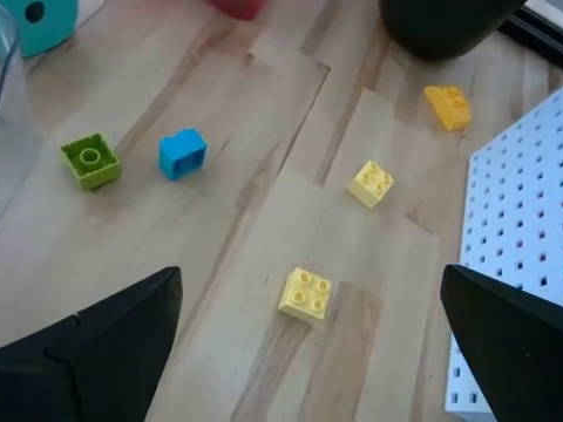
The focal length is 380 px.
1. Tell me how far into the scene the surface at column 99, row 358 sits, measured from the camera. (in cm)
6.6 cm
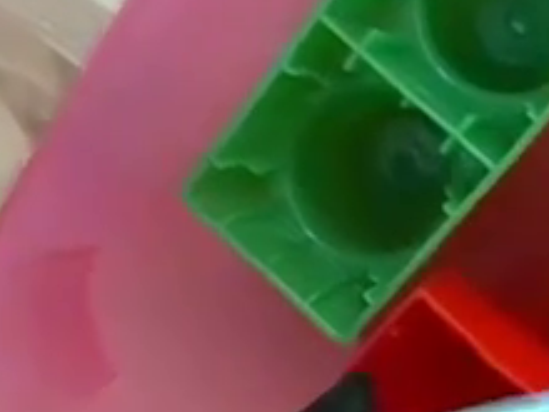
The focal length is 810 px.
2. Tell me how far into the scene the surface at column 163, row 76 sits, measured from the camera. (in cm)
15.8 cm
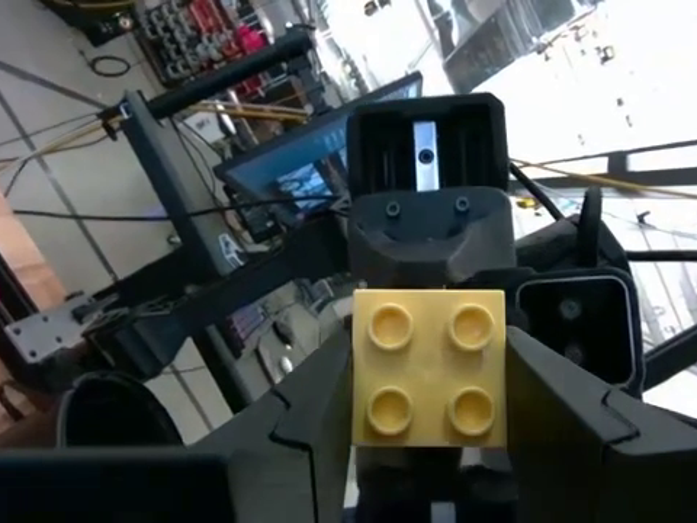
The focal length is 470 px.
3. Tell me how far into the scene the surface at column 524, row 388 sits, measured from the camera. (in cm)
8.1 cm
